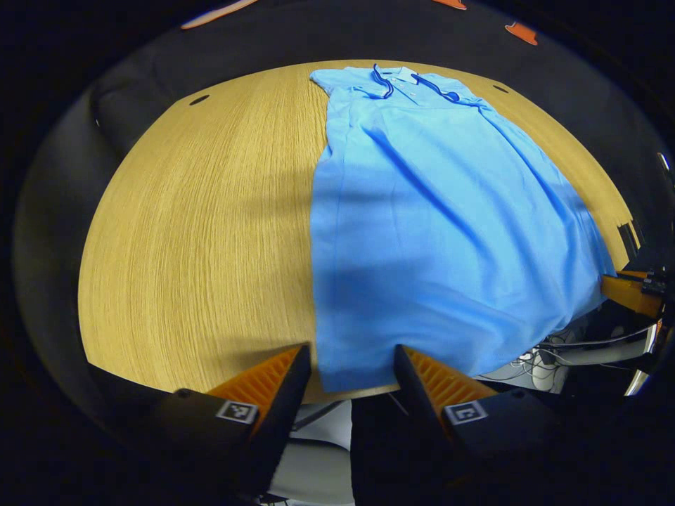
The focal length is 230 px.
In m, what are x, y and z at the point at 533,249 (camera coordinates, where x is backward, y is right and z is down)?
(-0.149, 0.179, -0.005)

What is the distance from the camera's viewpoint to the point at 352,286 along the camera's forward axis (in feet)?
0.516

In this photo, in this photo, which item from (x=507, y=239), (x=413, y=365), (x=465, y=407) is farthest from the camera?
(x=507, y=239)

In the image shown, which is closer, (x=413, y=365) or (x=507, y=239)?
(x=413, y=365)

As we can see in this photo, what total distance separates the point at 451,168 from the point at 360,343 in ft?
0.658

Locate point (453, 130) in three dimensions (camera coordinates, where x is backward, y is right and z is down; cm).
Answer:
(-22.0, 14.5, -18.1)

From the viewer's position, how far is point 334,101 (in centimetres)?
24.6

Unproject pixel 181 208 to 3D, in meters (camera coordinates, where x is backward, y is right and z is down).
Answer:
(-0.205, -0.177, -0.058)

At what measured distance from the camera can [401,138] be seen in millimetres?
208

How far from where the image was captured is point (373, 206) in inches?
7.06

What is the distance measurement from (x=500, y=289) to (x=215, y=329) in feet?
0.767

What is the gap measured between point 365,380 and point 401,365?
0.108 feet

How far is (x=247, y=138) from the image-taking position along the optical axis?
24.1 centimetres

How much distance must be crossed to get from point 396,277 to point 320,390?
111 mm

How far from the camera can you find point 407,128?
0.217 metres

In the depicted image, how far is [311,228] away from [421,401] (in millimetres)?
153

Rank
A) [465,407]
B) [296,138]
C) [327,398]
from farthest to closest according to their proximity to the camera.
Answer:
[296,138] > [327,398] > [465,407]

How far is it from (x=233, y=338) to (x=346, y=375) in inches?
3.60

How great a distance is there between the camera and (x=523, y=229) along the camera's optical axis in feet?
0.519

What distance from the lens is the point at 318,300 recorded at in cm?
15.7

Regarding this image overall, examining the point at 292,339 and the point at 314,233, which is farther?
the point at 314,233

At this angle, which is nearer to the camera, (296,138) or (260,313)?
(260,313)

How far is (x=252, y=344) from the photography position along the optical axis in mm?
150
